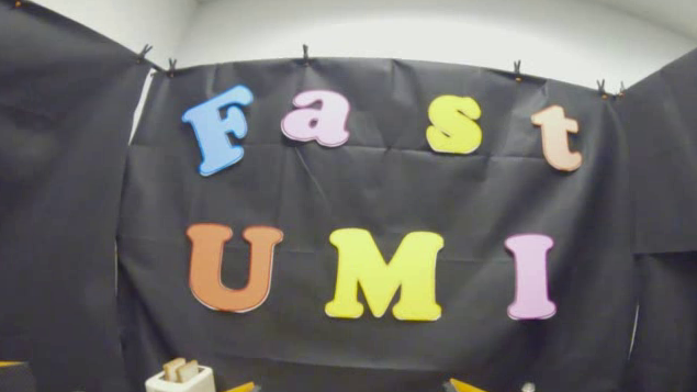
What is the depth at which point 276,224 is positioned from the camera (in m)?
1.120

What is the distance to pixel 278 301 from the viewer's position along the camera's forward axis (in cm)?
102.8

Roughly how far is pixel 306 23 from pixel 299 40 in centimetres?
15.8

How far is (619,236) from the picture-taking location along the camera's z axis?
101.8 cm

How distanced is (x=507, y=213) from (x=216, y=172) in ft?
3.289

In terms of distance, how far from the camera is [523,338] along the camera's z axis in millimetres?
934

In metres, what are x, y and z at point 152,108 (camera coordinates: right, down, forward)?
(-0.761, -0.423, 1.203)

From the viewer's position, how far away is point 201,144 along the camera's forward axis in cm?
117.7

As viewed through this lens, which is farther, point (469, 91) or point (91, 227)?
point (469, 91)

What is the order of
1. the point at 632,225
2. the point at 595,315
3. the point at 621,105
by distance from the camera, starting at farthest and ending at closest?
the point at 621,105 → the point at 632,225 → the point at 595,315

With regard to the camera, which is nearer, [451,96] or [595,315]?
[595,315]

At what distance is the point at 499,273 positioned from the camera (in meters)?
1.023

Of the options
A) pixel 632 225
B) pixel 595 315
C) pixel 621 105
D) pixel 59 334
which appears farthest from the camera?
pixel 621 105

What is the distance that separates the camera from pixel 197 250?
1062mm

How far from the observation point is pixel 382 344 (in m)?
0.965

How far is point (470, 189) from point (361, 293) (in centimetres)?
53.5

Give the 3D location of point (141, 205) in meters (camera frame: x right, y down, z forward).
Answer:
(-0.703, 0.012, 1.057)

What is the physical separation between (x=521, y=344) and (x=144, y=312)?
125.3 centimetres

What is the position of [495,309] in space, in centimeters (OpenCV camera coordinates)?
(46.1, 38.3, 97.6)

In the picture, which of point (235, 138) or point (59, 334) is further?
point (235, 138)

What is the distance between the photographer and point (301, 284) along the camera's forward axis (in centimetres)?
104.7

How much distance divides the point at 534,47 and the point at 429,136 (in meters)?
1.021

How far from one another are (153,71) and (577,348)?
202.3 cm
